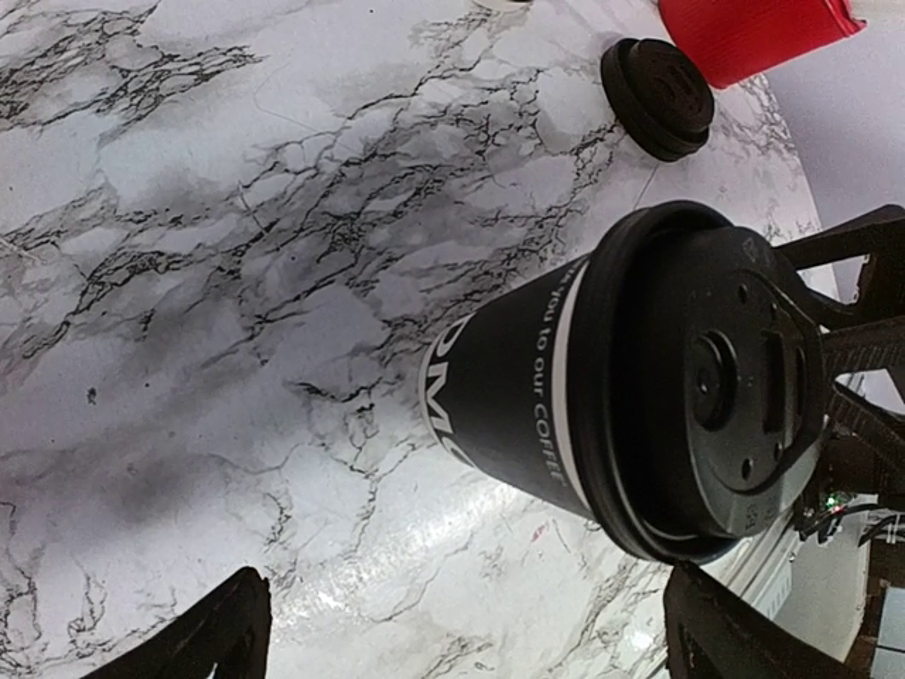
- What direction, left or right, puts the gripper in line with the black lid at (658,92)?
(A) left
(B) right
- B
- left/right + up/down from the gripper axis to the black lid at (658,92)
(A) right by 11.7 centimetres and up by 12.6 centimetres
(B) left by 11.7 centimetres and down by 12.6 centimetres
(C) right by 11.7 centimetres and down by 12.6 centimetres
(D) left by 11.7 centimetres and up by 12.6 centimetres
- A
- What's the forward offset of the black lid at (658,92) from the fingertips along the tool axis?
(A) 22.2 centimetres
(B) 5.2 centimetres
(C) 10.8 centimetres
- A
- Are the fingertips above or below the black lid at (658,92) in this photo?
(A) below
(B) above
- A
